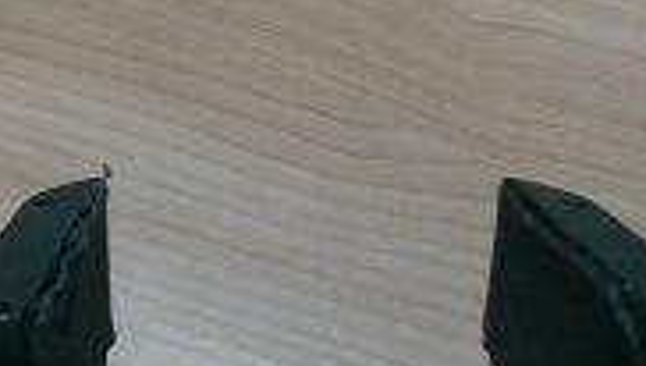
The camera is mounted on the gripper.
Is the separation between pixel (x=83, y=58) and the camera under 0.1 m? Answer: No
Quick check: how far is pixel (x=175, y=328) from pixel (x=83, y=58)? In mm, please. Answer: 88 mm
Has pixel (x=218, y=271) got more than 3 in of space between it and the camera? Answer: Yes
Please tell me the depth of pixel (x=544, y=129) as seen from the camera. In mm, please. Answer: 238 mm
